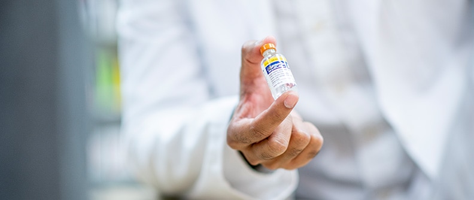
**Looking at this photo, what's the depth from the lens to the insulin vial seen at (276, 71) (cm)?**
Somewhere near 59.8 centimeters.

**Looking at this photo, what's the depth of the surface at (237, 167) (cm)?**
Somewhere near 80.0 centimeters.

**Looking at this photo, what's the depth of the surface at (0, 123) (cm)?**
Somewhere near 61.1 centimeters.

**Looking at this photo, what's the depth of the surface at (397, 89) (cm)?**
Somewhere near 86.1 centimeters.

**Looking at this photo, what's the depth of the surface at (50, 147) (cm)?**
Somewhere near 62.0 centimeters.

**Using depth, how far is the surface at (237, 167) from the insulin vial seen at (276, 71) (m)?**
About 0.229 meters, straight-line.

